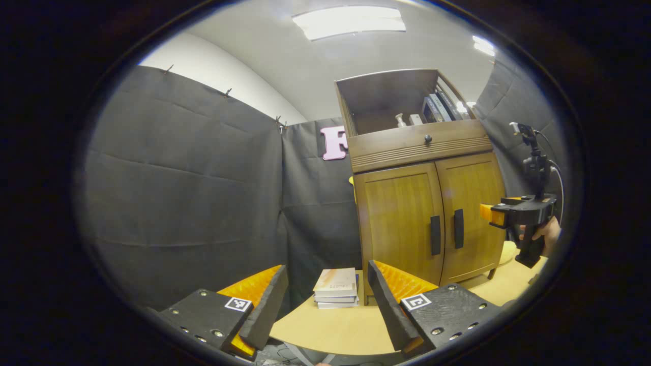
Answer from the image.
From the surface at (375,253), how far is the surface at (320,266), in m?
0.856m
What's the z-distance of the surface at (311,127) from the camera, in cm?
161.4cm
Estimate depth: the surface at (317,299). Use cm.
56.9cm
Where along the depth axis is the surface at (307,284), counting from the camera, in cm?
119.1cm
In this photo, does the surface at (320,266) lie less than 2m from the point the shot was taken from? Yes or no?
Yes
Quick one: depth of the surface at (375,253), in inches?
21.3in
